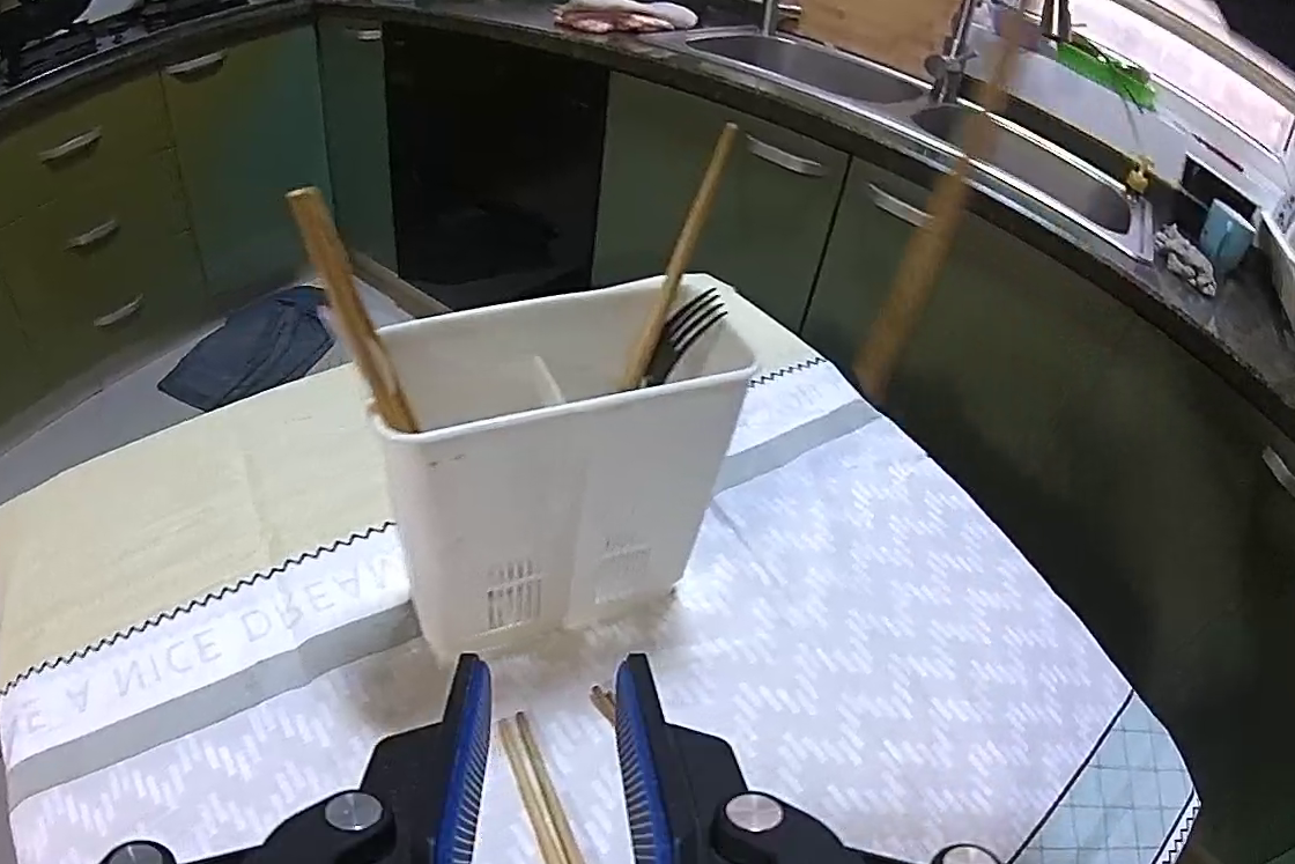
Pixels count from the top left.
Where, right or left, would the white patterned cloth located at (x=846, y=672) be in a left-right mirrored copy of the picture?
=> Left
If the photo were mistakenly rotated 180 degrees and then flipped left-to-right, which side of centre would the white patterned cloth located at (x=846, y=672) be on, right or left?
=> Right
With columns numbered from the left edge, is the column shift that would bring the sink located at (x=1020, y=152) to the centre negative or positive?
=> Negative
